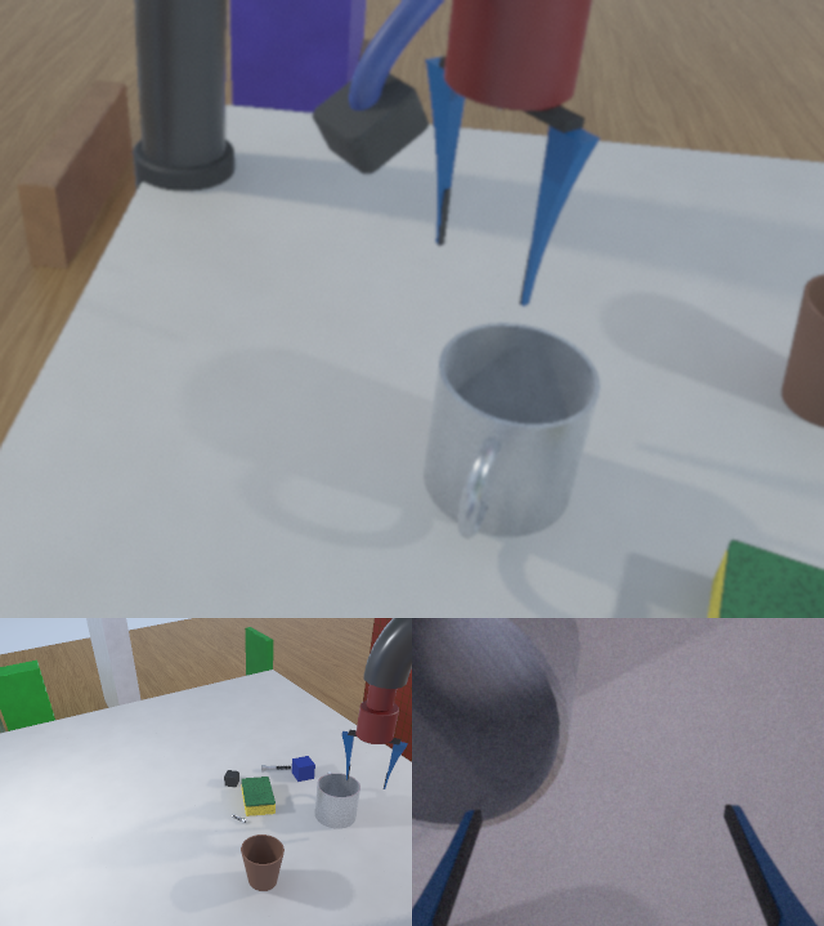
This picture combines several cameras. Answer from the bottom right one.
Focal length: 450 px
Point [754, 908] is how far from the camera? Roughly is fine. -> 13 inches
From this vantage point, how far off is point [807, 622]? Roughly is fine. -> 9 inches
Check whether the distance from the camera to the mug at pixel [432, 674] exceeds 10 inches. (yes/no) -> no
